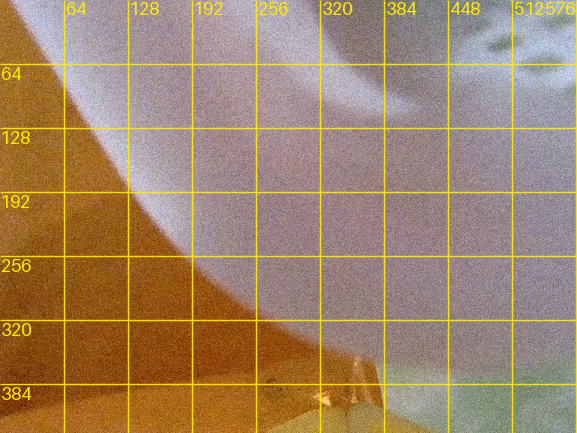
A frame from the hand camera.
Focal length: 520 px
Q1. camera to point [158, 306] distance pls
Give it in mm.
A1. Around 165 millimeters.

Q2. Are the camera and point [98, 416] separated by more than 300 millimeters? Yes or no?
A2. No

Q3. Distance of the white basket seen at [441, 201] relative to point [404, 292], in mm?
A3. Around 32 millimeters.

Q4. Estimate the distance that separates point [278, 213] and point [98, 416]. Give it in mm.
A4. About 87 millimeters, straight-line.

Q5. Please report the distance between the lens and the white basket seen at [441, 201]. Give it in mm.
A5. Around 154 millimeters.

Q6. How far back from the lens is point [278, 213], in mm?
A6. 156 millimeters.

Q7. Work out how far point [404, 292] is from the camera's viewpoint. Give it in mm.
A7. Maybe 163 millimeters.

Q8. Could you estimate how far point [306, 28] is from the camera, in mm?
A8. It's about 140 millimeters away.

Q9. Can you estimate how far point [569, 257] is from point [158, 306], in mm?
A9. About 131 millimeters, straight-line.

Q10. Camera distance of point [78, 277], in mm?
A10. Approximately 163 millimeters.

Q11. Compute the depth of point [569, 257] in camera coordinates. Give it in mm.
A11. About 159 millimeters from the camera.

